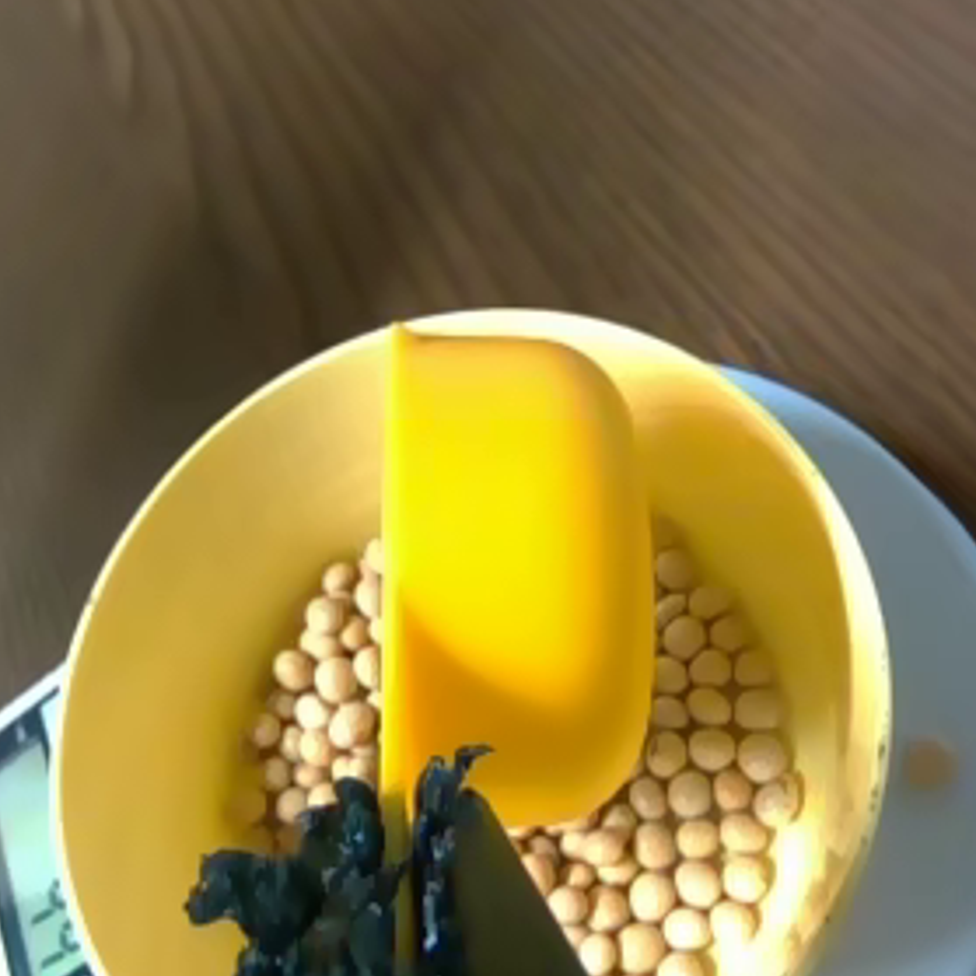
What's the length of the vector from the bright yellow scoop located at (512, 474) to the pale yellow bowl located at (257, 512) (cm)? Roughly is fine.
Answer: 7 cm
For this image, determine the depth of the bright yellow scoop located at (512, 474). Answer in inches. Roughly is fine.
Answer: 5 in
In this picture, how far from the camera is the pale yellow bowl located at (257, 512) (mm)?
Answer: 197 mm
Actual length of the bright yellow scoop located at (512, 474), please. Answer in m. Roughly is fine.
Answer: 0.06 m
